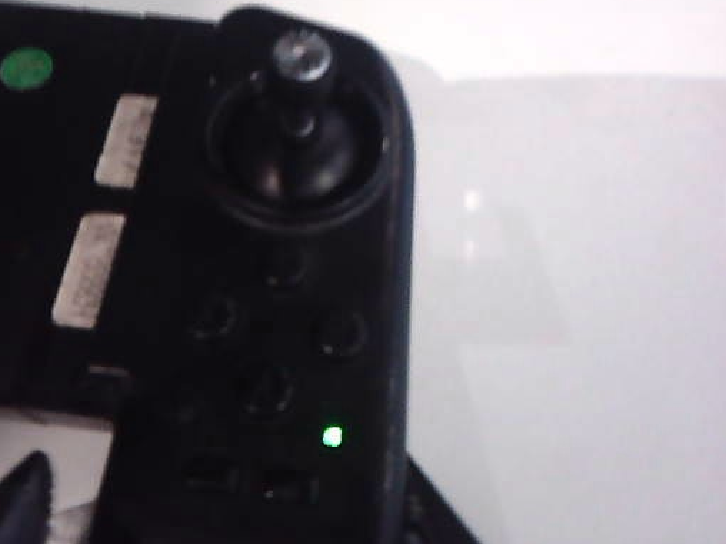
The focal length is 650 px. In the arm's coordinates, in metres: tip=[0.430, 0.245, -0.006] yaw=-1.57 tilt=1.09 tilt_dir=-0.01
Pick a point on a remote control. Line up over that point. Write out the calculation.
Remote control: pixel (137, 222)
Going straight down, the gripper lands at: (220, 457)
Gap right in the image ≈ -0.014 m
Gap up in the image ≈ 0.031 m
Image right, in the arm's axes = (cos(yaw), sin(yaw)) = (cos(-1.57), sin(-1.57)) = (0.001, -1.000)
Image up, in the arm's axes = (-sin(yaw), cos(yaw)) = (1.000, 0.001)
Move = gap right × image right + gap up × image up = -0.014 × (0.001, -1.000) + 0.031 × (1.000, 0.001) = (0.031, 0.014) m
Goal = tip + move = (0.430, 0.245) + (0.031, 0.014) = (0.461, 0.259) m
Length of the move = √(0.031² + 0.014²) = 0.034 m
Lined up already (within 0.02 m)? 0.034 ≥ 0.02, so no
